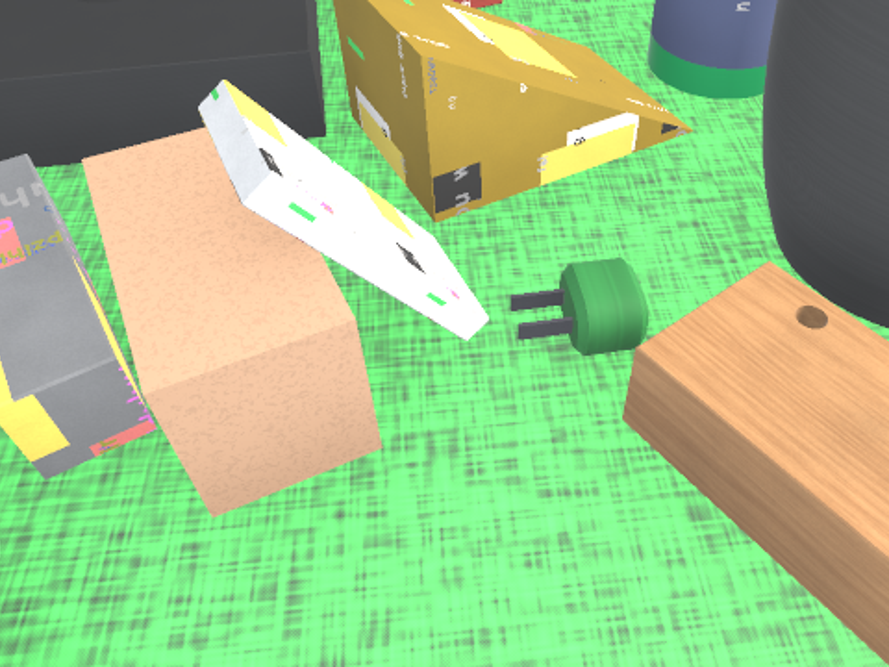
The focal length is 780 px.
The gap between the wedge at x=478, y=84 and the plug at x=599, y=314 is 59 mm.
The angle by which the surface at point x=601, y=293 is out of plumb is 87°.
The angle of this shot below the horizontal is 48°.
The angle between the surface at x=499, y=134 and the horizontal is 90°.
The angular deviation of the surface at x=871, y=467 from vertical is 90°.
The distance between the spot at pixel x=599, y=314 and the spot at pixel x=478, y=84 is 92 mm.
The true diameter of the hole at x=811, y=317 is 9 mm.
